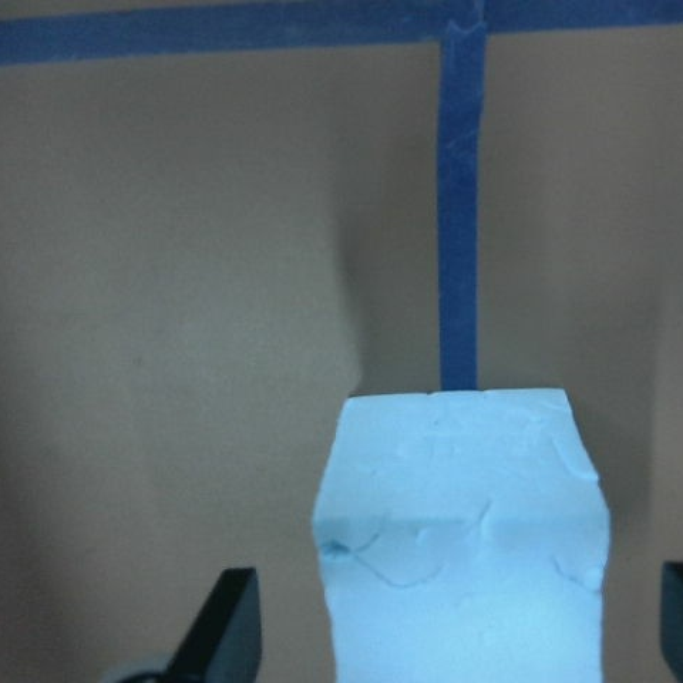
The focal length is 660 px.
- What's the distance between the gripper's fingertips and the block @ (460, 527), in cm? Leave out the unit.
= 3.9
